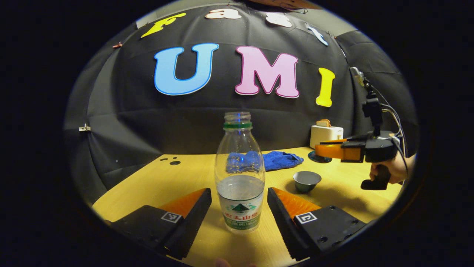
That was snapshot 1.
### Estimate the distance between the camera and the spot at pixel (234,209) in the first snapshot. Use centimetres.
11.9 cm

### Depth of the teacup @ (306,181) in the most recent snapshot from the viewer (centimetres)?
25.9 cm

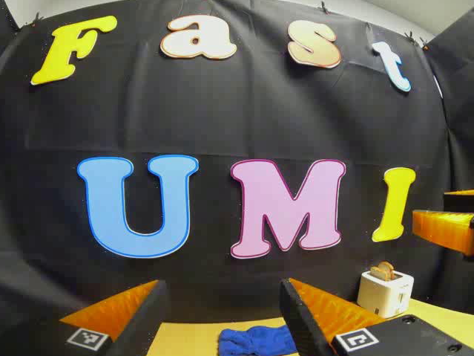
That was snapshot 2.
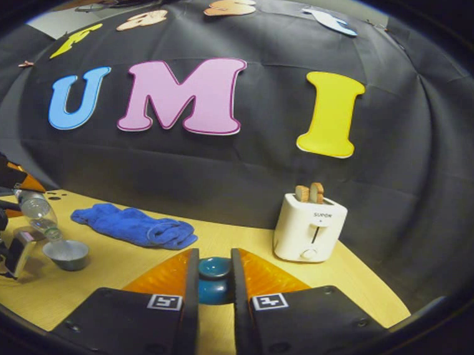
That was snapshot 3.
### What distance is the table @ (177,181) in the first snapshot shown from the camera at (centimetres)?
32.0 cm

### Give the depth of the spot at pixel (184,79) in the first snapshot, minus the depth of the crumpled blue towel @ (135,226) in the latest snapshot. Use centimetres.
5.9 cm

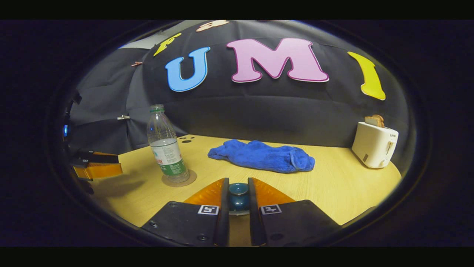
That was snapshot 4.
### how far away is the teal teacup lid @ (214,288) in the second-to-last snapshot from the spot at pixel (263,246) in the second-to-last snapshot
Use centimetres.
35.5 cm

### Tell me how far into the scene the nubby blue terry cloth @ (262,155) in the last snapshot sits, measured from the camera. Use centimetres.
33.1 cm

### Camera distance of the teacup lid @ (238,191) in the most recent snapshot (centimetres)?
11.5 cm

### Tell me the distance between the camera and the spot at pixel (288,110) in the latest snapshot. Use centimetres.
37.8 cm

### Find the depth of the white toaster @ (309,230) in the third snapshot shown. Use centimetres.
34.3 cm

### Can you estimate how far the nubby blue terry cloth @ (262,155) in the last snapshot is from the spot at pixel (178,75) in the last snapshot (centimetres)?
62.7 cm

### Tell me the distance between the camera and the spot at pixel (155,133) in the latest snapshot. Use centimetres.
17.1 cm

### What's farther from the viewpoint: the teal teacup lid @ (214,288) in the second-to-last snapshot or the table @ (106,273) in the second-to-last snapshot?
the table

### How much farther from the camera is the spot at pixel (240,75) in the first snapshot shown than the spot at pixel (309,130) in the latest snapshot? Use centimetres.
9.5 cm

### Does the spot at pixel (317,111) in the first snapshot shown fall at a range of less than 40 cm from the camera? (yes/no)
no

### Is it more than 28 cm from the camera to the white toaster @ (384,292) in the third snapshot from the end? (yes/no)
yes

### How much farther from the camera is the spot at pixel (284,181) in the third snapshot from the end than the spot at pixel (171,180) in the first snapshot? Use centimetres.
32.1 cm

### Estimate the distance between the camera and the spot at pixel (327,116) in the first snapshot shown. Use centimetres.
64.4 cm

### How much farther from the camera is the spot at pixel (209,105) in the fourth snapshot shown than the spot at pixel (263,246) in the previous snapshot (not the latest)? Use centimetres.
7.0 cm

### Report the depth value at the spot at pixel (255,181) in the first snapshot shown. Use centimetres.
12.0 cm

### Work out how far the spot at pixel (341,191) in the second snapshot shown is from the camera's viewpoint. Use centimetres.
68.1 cm

